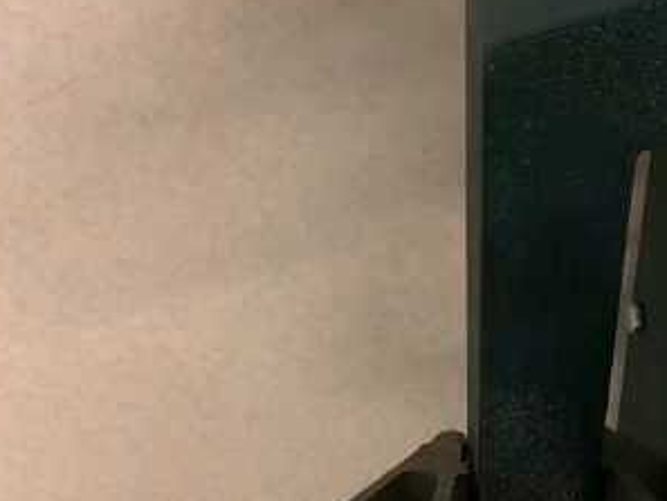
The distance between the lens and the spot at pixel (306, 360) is 22.2 cm.
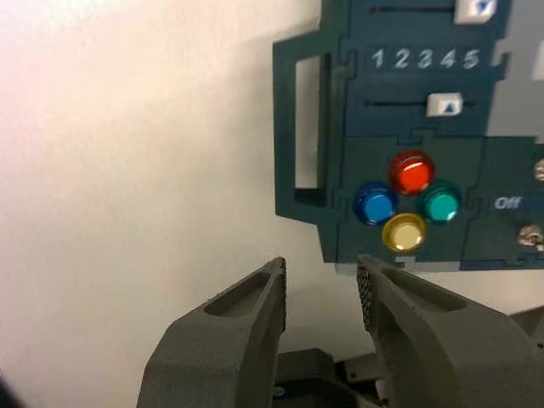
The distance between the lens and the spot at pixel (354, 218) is 27.1 cm.
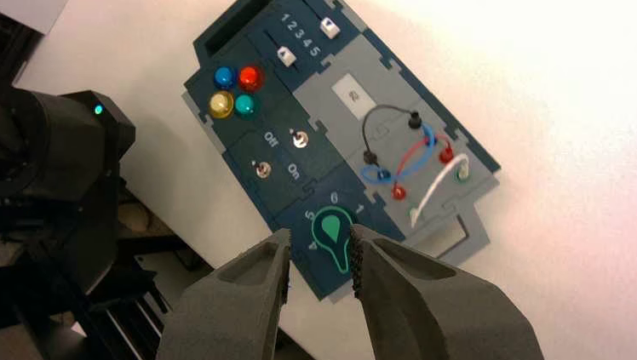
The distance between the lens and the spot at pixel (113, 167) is 43.4 cm.
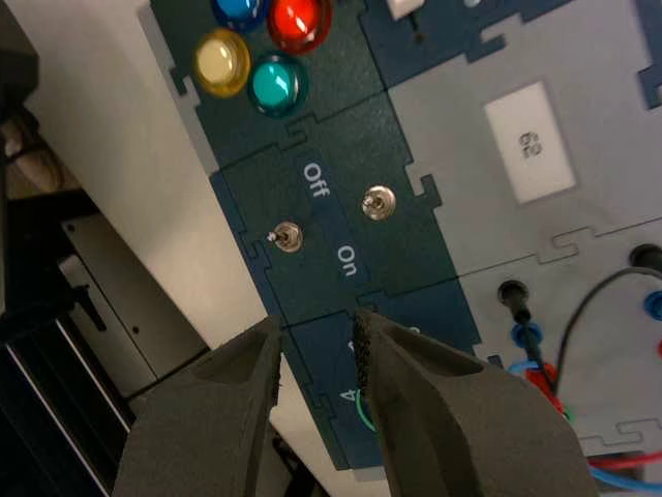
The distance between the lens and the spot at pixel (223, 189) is 25.0 cm.
